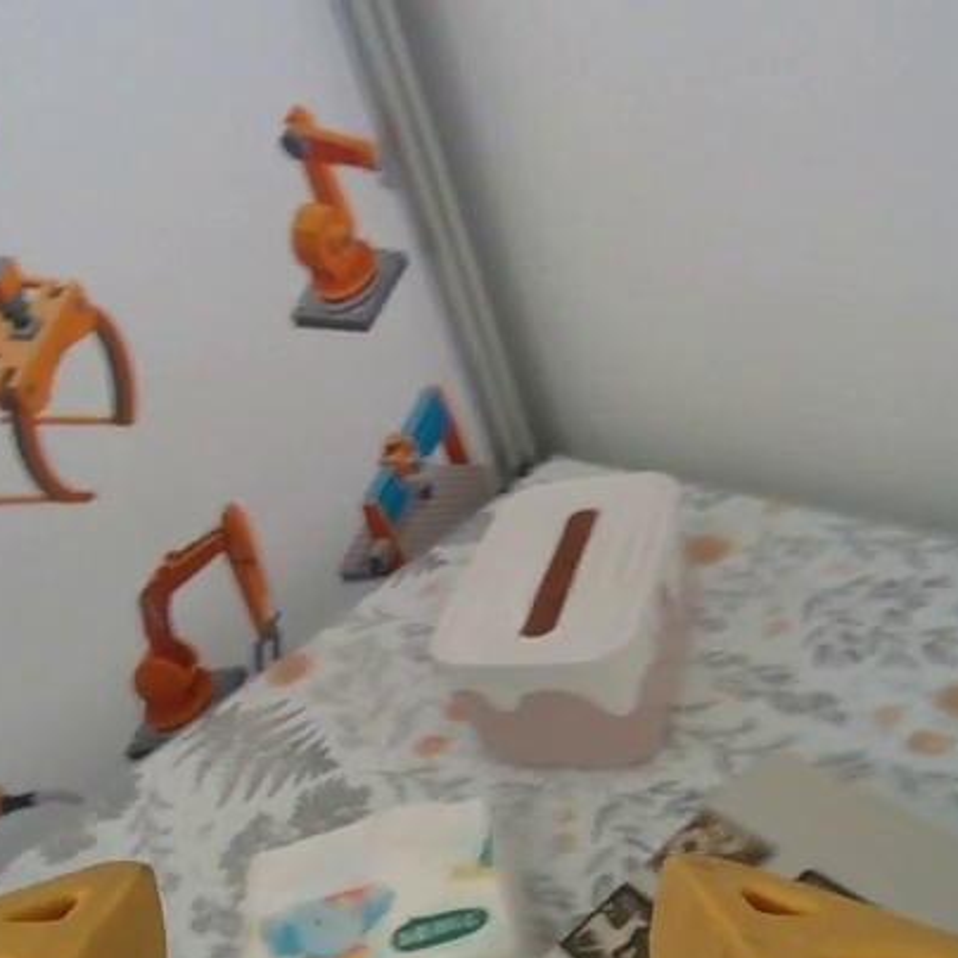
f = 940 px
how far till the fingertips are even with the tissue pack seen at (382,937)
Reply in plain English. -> Ignoring sideways offset, the tissue pack seen at (382,937) is ahead of the fingertips along the approach axis by 244 mm.
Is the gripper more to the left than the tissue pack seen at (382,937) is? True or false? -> false
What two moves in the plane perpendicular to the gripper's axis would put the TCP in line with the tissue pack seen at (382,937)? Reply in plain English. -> The in-plane displacement from the gripper axis to the tissue pack seen at (382,937) amounts to 10 mm to the left and 274 mm down.
